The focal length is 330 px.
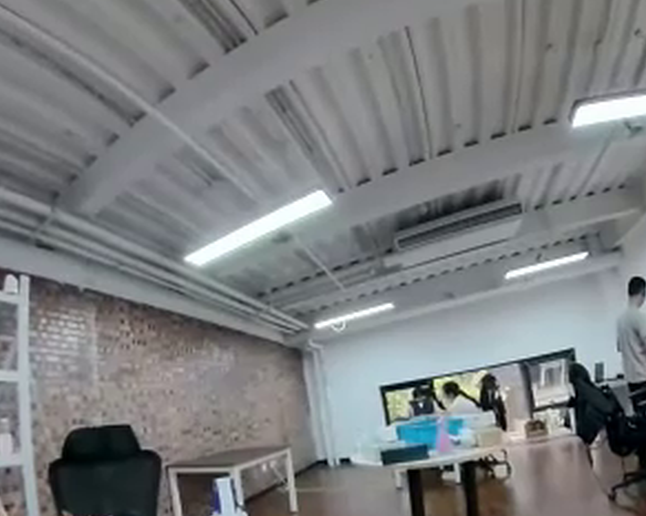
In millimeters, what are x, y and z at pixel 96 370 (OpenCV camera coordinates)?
(-1792, 824, 2147)

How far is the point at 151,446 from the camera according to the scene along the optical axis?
230.3 cm

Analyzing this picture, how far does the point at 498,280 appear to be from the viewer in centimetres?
508.7

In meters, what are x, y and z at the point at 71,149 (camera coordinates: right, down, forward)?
(-1.599, -0.857, 1.919)

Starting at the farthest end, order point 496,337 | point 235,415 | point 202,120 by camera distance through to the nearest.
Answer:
point 496,337 → point 235,415 → point 202,120

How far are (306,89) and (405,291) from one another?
151.25 inches

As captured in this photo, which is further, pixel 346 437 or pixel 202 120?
pixel 346 437

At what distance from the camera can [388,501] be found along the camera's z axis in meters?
2.834

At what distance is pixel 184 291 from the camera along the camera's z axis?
3.323m

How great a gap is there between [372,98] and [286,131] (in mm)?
631

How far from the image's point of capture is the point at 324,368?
559.7 cm

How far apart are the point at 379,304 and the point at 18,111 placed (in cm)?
502.0

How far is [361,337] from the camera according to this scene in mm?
5610

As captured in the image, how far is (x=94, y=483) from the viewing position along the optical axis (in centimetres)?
94.6

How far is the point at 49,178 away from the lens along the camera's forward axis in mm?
2003

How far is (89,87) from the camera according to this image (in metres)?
1.698

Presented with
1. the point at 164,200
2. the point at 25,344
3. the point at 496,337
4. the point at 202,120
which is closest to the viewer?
the point at 25,344

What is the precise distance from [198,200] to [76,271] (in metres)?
1.199

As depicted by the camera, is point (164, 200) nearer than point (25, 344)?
No

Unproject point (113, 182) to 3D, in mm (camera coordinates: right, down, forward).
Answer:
(-1299, -569, 1963)

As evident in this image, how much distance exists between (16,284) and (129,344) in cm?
144.6

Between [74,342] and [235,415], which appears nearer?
[74,342]

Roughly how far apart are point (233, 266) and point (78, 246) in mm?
1777
